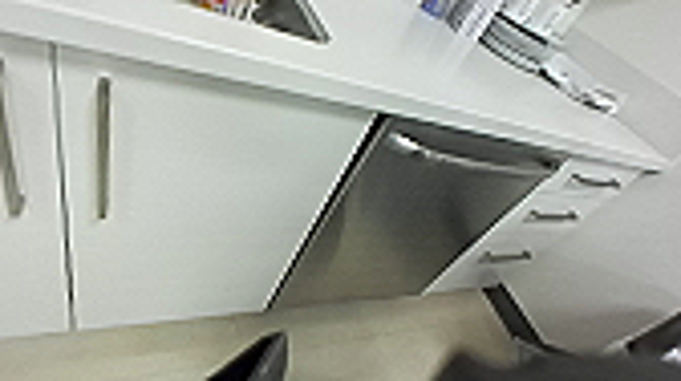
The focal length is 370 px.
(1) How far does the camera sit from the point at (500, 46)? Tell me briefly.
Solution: Depth: 46.3 inches.
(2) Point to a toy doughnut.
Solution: I can't see the toy doughnut here.
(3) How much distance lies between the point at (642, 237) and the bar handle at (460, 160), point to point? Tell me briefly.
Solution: Around 36.9 inches, point to point.
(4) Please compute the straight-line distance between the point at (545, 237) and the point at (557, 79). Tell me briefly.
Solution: Approximately 22.7 inches.
